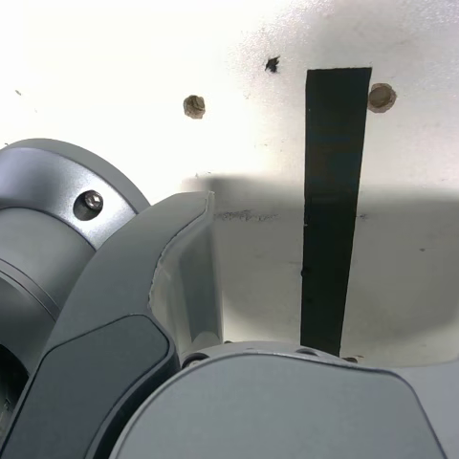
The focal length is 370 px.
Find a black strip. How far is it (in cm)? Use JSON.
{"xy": [334, 206], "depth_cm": 14.7}
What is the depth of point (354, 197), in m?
0.14
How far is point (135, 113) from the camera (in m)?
0.15
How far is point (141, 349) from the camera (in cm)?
6.8
